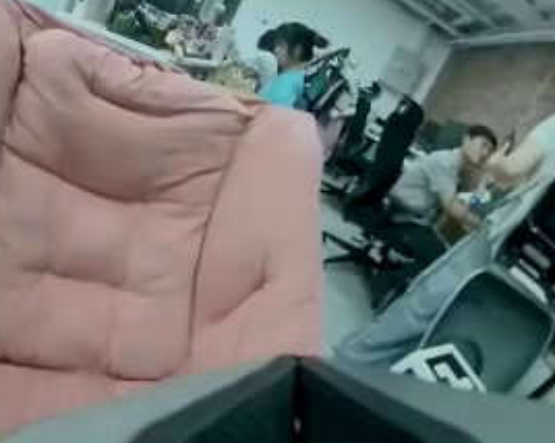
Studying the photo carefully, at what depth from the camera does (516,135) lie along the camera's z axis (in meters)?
2.381

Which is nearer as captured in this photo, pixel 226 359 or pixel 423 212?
pixel 226 359

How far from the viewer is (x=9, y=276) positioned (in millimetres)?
359

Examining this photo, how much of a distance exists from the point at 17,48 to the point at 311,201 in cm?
49.8

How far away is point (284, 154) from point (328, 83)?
121.5 centimetres

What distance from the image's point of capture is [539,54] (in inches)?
93.21

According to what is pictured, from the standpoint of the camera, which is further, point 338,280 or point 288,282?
point 338,280

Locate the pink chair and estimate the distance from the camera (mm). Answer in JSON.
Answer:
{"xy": [67, 241], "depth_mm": 409}

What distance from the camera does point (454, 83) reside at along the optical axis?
3637 mm

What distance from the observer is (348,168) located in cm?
303.4

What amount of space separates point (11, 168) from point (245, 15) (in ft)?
15.068

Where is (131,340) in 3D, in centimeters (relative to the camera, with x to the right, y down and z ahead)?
(-21.8, 18.0, 43.4)

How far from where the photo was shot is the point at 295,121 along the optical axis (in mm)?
543

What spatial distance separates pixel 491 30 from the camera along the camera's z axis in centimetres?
310.5

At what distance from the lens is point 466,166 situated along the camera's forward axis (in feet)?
4.897

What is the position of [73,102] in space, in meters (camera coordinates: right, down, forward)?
(-0.284, -0.162, 0.374)

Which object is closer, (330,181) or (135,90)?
(135,90)

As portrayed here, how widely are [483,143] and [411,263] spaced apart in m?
0.774
